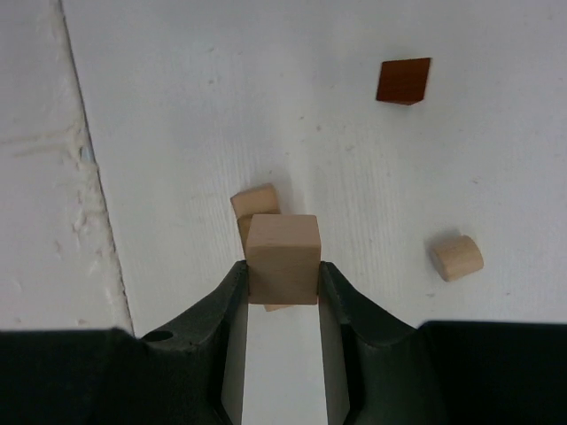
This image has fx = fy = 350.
[request] Need depth of the point at (241, 87) from the camera. Round it.
[reply] The distance from the camera to the point at (241, 87) is 27 centimetres.
[request] Quick check: how far is the pale tan cube at (282, 252) from the small pale block at (456, 257)? Round it.
[reply] The vector from the pale tan cube at (282, 252) to the small pale block at (456, 257) has a length of 18 centimetres.
[request] The pale tan cube at (282, 252) vs the point at (197, 193): is the first one farther from the camera? Reply YES or NO.
[reply] NO
[request] How far back from the lens is the point at (407, 32)? Round it.
[reply] Along the camera's viewing axis, the point at (407, 32) is 26 centimetres out.
[request] Depth reading at the small pale block at (456, 257)? Round it.
[reply] The camera sees the small pale block at (456, 257) at a depth of 26 centimetres.
[request] What's the distance from my viewpoint to the point at (162, 226)? Round it.
[reply] From the viewpoint of this photo, the point at (162, 226) is 30 centimetres away.
